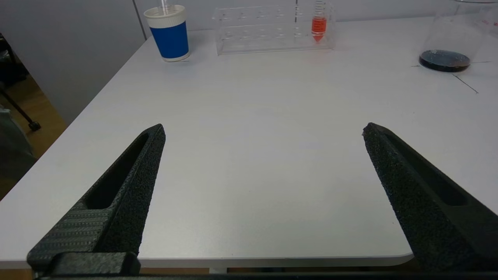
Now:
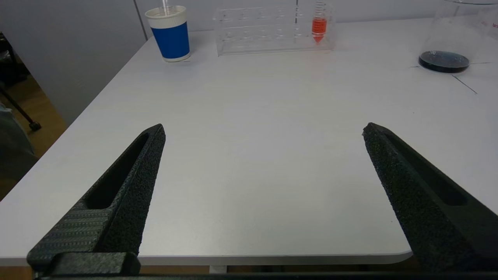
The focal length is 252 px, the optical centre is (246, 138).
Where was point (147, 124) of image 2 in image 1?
[147, 124]
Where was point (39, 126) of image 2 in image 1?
[38, 126]
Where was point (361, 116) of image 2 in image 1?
[360, 115]
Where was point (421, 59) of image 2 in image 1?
[421, 58]
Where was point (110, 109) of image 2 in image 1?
[109, 109]
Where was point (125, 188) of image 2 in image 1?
on the gripper
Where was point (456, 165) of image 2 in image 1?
[457, 165]
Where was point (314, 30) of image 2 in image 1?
[314, 29]
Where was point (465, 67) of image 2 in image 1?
[466, 66]
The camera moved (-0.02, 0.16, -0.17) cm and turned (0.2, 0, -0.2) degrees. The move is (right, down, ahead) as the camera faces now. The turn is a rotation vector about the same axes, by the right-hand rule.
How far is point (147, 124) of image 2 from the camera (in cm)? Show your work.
In image 1: (147, 124)
Lens distortion: small
Without the rotation = (147, 124) rotated by (-0.2, 0, 0.2) degrees = (147, 125)
Shift in y = 125 - 124 = 1 px, too small to triangulate
Depth ≈ 36.0 cm
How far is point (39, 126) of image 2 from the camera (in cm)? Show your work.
In image 1: (38, 126)
Lens distortion: small
Without the rotation = (38, 126) rotated by (-0.2, 0, 0.2) degrees = (38, 126)
Shift in x = 38 - 39 = -1 px, too small to triangulate
Depth ≈ 164.2 cm
